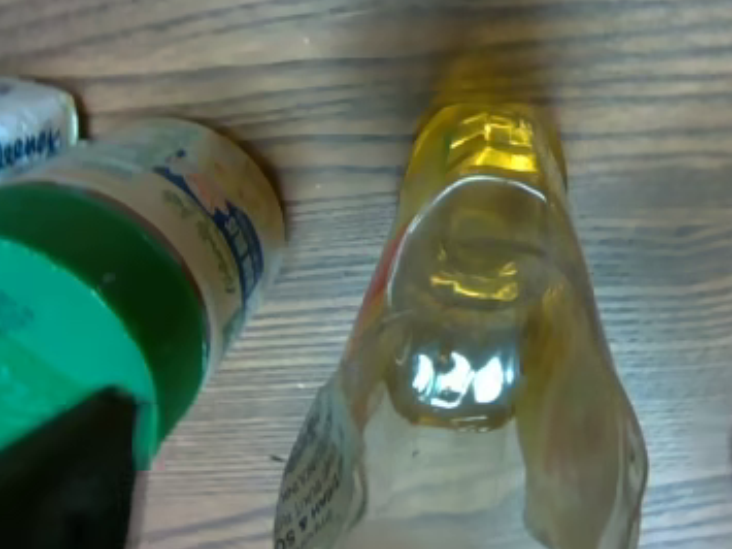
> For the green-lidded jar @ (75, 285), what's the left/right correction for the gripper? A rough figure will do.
Close to 7 cm left.
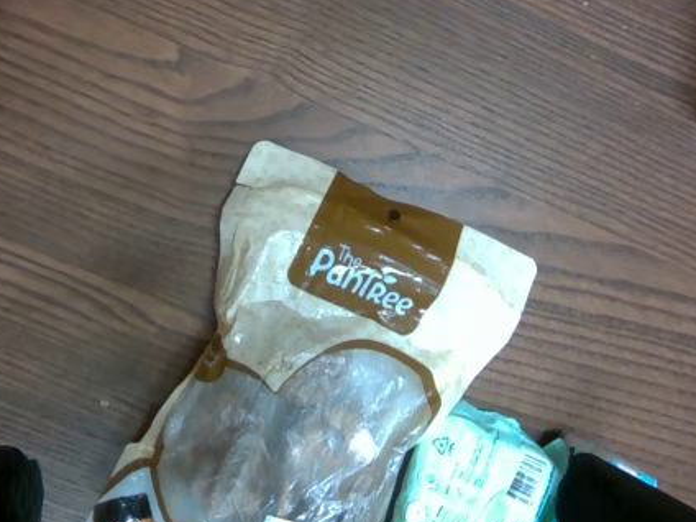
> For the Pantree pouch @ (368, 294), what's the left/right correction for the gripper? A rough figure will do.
Close to 4 cm right.
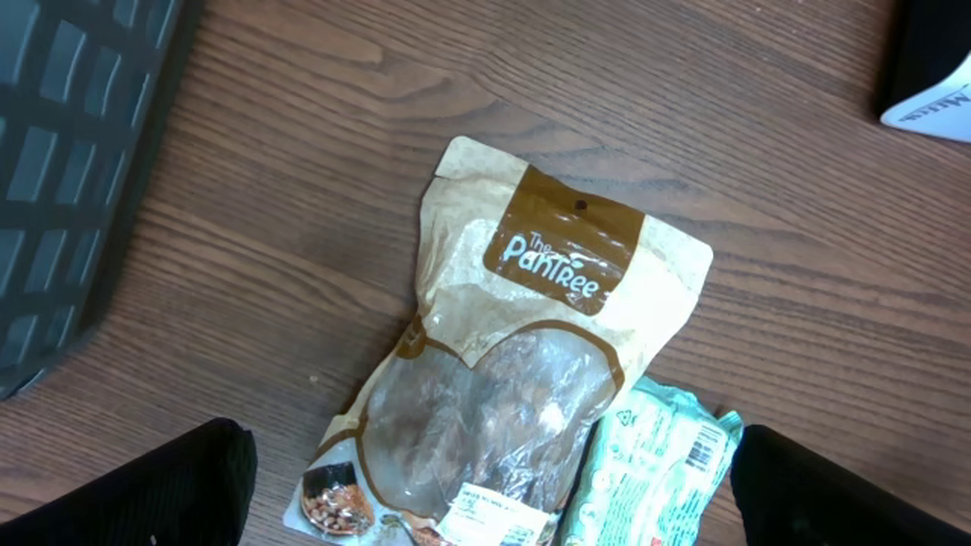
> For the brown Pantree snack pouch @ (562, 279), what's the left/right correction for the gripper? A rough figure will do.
Close to 4 cm right.
